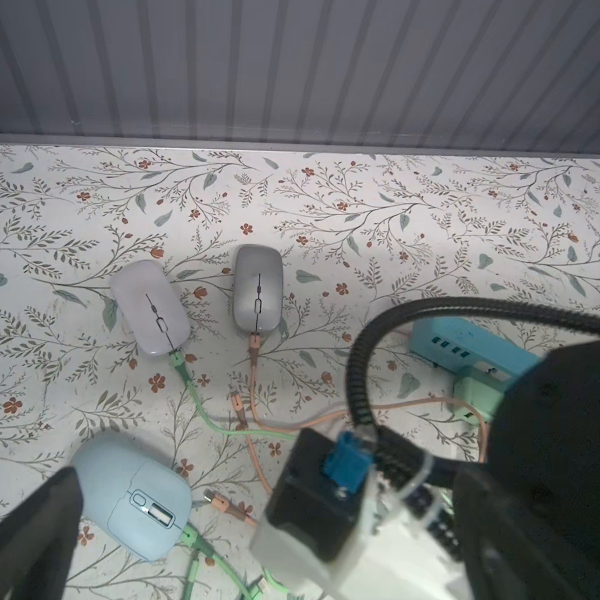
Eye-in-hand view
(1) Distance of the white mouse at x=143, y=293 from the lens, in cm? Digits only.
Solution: 39
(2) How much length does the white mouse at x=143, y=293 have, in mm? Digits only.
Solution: 104
